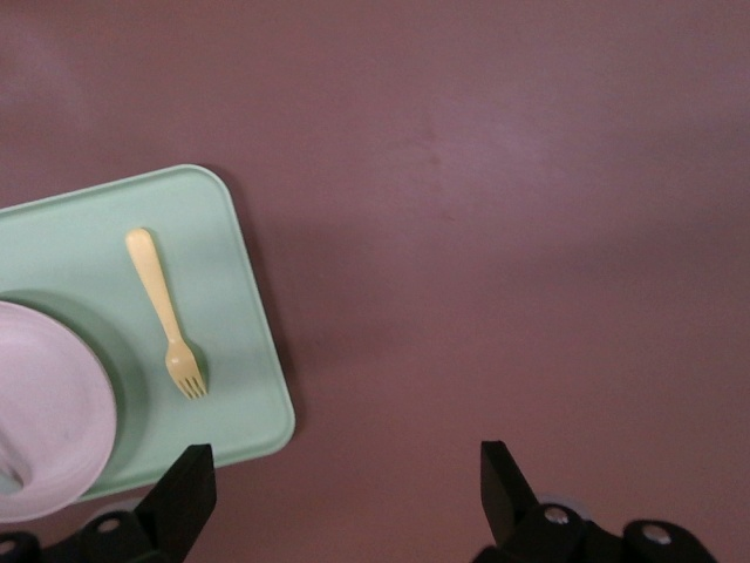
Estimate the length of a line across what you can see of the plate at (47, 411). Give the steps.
Actual size ~ 16.9 cm
Opposite edges: (58, 323), (58, 510)
Size in the image = 510 - 323 = 187 px
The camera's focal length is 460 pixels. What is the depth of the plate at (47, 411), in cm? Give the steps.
Distance from the camera = focal length * actual size / size in the image = 460 * 16.9 / 187 = 41.6 cm
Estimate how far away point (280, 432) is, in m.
0.422
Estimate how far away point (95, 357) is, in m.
0.384
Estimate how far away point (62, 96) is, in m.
0.368
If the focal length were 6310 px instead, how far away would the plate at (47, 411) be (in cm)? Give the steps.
Distance from the camera = focal length * actual size / size in the image = 6310 * 16.9 / 187 = 570.3 cm
